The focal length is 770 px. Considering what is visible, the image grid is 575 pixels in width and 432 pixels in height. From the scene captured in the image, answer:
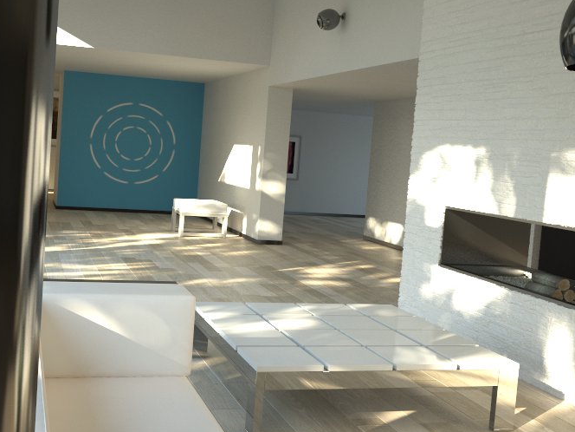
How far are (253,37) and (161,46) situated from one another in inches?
44.8

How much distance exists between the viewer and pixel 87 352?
8.28ft

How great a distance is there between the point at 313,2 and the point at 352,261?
2854mm

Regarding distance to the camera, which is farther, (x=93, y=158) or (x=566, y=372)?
(x=93, y=158)

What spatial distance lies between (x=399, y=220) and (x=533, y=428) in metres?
6.62

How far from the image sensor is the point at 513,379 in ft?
11.5

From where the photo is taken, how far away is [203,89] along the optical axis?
12590 millimetres

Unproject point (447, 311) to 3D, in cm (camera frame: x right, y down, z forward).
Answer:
(104, 63, 515)

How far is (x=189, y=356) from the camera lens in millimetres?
2647

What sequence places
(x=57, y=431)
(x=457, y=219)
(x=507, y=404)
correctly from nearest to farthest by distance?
1. (x=57, y=431)
2. (x=507, y=404)
3. (x=457, y=219)

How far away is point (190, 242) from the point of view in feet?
30.2

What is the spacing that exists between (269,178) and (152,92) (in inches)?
148

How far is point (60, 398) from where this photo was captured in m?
2.31

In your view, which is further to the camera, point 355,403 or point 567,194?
point 567,194

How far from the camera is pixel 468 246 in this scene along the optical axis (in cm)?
531

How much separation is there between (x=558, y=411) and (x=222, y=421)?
169 cm

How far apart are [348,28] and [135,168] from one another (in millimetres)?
6060

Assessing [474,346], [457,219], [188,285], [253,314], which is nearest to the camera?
[474,346]

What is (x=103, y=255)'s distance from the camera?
7627 mm

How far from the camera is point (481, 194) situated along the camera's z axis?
481 centimetres

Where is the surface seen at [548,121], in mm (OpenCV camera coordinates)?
(1409, -516, 4267)

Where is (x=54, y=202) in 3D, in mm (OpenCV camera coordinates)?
(-3869, -221, 12540)
